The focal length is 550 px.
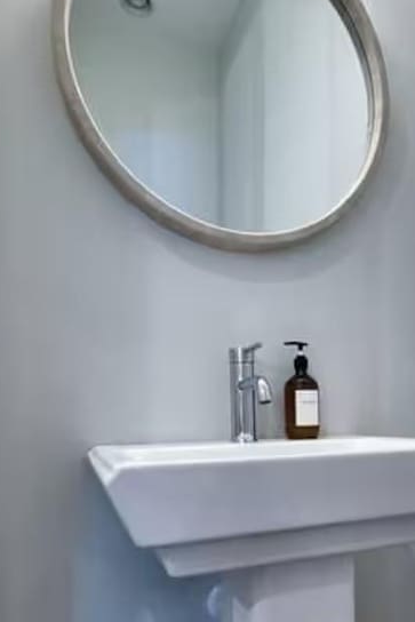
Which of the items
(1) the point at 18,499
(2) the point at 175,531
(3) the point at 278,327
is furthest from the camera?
(3) the point at 278,327

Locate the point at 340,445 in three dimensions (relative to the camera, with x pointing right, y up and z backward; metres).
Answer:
(0.26, -0.26, -1.03)

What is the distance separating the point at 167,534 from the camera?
2.00 feet

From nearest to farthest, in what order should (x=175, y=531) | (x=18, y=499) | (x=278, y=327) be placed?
(x=175, y=531) → (x=18, y=499) → (x=278, y=327)

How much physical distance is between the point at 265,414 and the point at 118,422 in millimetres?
307

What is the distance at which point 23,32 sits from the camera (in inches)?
44.0

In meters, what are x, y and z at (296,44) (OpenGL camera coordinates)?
(0.21, 0.60, -1.36)

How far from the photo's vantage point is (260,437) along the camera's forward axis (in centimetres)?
112

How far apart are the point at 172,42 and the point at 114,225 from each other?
0.42 m

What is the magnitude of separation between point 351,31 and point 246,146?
392mm

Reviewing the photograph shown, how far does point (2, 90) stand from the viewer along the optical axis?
3.57 feet

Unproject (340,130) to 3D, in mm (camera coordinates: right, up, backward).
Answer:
(311, 407, -1332)

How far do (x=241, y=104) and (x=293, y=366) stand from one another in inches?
22.6

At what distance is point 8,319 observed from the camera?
102 cm

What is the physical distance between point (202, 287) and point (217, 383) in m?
0.20

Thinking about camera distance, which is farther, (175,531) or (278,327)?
(278,327)

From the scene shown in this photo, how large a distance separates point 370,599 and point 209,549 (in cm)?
71

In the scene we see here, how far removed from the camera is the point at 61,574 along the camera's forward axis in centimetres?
97

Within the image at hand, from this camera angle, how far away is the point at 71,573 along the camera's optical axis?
975mm

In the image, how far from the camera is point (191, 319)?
112 centimetres

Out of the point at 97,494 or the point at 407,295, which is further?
the point at 407,295

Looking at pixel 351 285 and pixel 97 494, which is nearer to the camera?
pixel 97 494

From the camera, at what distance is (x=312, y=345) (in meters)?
1.19
